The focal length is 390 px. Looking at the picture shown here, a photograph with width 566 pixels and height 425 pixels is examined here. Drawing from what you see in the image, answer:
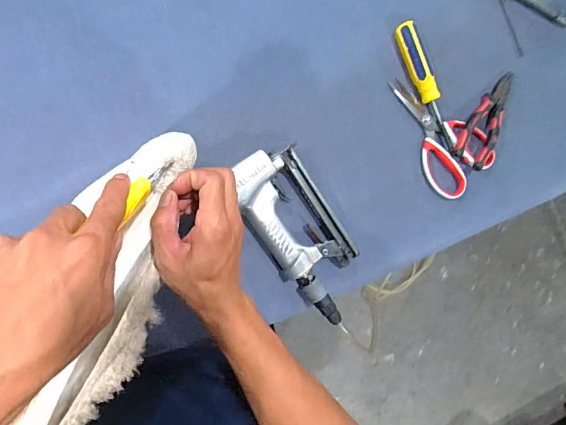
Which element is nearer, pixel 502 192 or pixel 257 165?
pixel 257 165

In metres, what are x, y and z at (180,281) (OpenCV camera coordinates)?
(-0.086, 0.057, 0.328)

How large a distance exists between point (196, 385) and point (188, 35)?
1.416 feet

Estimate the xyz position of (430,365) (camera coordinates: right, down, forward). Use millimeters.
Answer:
(516, 536, 1374)

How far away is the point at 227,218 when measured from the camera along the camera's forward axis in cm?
33.1

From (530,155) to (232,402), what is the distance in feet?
1.807

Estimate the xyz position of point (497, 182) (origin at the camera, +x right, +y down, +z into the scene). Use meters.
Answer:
(0.318, -0.045, 0.583)

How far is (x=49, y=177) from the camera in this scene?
1.651ft

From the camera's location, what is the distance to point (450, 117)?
56.6 cm

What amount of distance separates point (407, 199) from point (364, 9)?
0.907ft

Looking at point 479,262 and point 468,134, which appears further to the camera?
point 479,262

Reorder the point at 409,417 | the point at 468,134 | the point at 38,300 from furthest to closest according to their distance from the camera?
the point at 409,417
the point at 468,134
the point at 38,300

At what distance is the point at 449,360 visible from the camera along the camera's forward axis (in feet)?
4.581

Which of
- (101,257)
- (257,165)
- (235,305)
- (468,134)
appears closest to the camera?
(101,257)

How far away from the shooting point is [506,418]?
138.7 centimetres

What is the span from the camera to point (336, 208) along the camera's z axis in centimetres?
56.9

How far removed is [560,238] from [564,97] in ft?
3.315

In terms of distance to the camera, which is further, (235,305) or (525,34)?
(525,34)

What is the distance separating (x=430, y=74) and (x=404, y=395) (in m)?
1.151

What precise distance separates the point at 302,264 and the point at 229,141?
19.3 centimetres

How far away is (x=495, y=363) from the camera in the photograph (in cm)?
141.9

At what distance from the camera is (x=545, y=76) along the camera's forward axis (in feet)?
1.939

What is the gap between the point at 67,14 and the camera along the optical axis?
1.624ft
